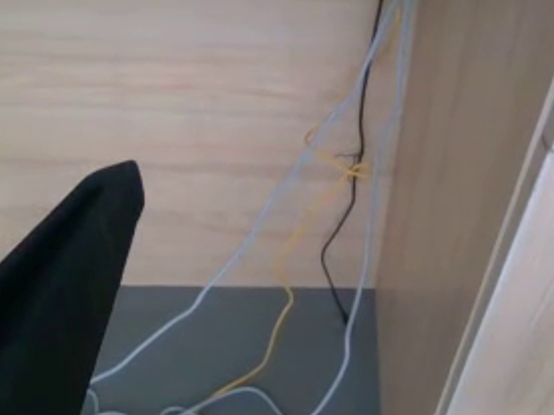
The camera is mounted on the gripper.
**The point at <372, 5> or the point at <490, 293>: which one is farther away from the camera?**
the point at <372, 5>

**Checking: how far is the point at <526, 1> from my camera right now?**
14.7 inches

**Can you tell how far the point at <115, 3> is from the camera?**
30.5 inches

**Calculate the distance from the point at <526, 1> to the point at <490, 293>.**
7.5 inches

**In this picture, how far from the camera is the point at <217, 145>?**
36.2 inches

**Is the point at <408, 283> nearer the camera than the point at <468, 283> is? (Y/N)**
N

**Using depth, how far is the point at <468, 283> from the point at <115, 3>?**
20.6 inches

